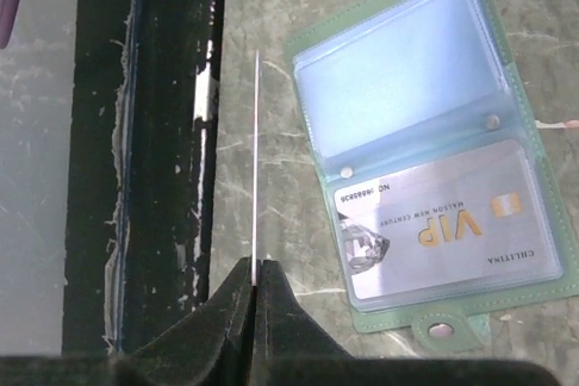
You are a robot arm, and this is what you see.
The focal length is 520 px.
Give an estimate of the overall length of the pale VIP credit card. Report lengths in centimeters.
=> It's 9.1 centimetres long.
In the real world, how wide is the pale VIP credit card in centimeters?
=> About 6.0 centimetres.
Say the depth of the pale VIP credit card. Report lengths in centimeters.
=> Its depth is about 23.6 centimetres.
